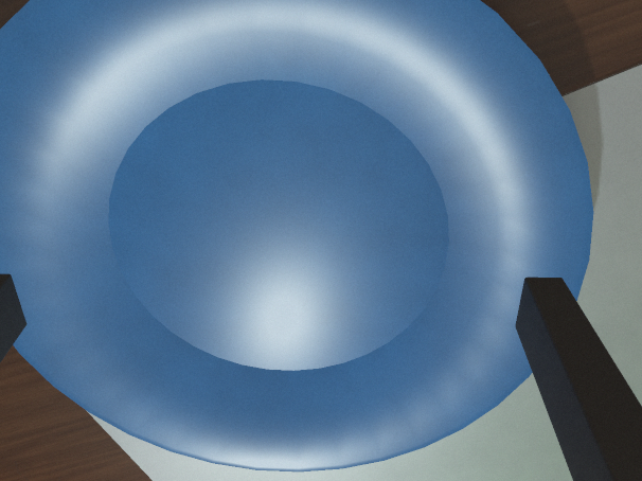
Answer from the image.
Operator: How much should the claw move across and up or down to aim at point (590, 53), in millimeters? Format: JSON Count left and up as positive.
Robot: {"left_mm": -91, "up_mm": 3}
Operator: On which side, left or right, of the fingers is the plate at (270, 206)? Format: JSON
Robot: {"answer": "left"}
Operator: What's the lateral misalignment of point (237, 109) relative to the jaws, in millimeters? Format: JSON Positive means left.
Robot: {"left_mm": 24}
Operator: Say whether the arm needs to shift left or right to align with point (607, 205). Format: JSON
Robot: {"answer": "right"}
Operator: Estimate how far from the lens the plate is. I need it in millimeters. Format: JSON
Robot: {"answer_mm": 221}
